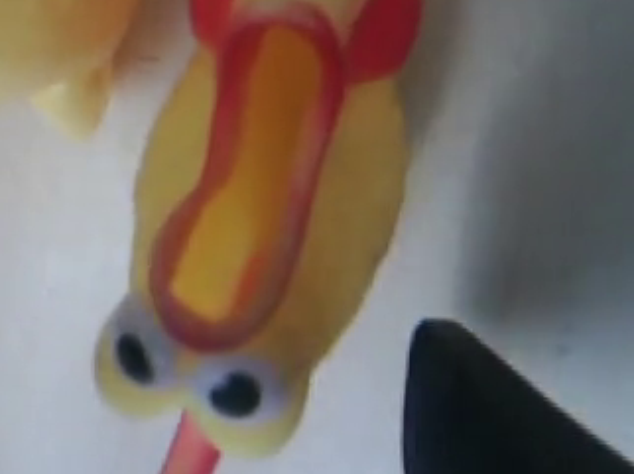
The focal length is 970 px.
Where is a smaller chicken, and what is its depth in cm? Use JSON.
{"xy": [274, 162], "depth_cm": 10.5}
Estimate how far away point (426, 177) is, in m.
0.143
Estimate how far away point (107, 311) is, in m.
0.170
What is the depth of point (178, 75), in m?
0.162
